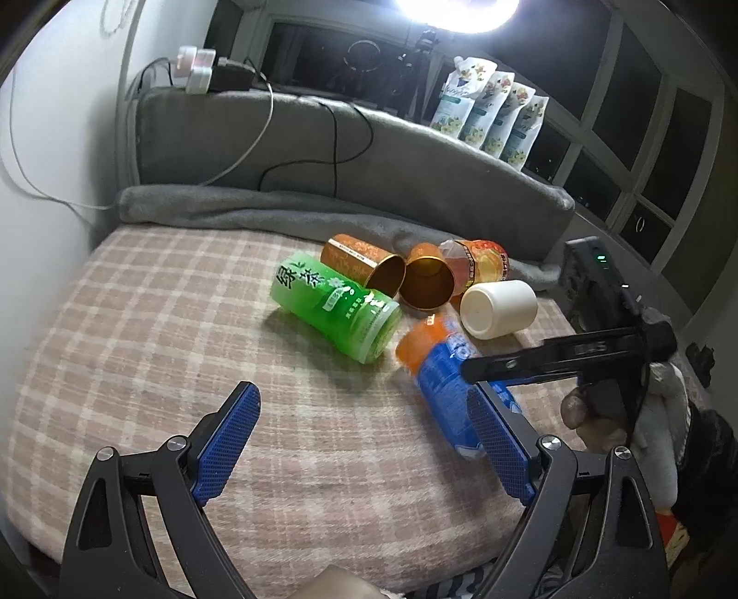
<question>What distance is the grey cushion seen at x=323, y=152 from the camera at?</question>
<answer>0.354 metres</answer>
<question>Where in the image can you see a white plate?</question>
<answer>I can't see the white plate here.</answer>
<question>Estimate the camera's range to the green cup.</question>
<answer>0.235 metres</answer>
<question>Depth to the plaid blanket seen at x=152, y=332, please.</question>
<answer>0.210 metres</answer>
